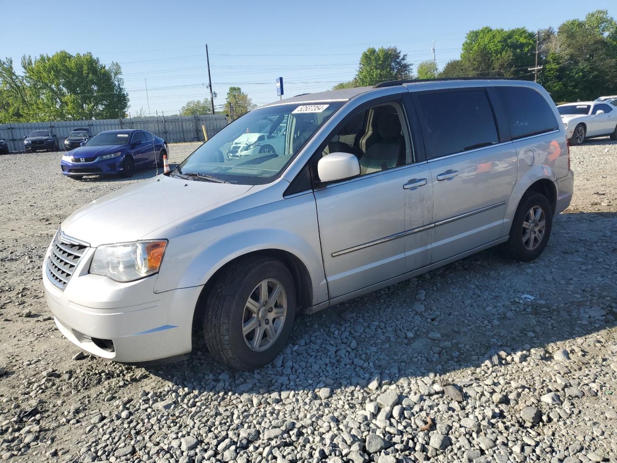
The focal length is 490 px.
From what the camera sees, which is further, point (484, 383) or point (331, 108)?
point (331, 108)

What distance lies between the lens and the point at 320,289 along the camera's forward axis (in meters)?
3.69

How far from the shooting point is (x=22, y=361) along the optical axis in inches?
146

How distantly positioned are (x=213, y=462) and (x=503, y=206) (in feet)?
12.1

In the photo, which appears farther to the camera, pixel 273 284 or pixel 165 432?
pixel 273 284

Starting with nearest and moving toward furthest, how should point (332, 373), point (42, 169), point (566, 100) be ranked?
point (332, 373), point (42, 169), point (566, 100)

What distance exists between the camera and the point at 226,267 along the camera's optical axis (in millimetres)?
3277

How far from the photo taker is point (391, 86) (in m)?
4.32

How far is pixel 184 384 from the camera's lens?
336 centimetres

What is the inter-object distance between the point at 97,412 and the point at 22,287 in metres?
2.85

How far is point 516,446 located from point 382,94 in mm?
2839

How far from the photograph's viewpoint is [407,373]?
337 centimetres

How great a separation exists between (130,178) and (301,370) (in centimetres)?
1342

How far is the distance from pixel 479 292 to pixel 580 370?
54.4 inches

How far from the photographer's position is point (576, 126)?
17.3 meters

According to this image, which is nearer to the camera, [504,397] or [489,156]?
[504,397]

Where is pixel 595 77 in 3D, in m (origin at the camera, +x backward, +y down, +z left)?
(-69.44, -21.80, -40.70)

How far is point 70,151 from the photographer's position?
49.6 feet

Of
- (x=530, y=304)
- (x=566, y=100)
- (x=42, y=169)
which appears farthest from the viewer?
(x=566, y=100)

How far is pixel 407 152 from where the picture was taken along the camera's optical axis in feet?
13.9

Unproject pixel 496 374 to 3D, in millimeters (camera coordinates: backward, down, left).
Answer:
(-3309, 964, -1270)

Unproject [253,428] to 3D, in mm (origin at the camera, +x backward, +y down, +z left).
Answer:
(-2852, 1151, 319)

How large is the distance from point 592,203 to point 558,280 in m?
3.94
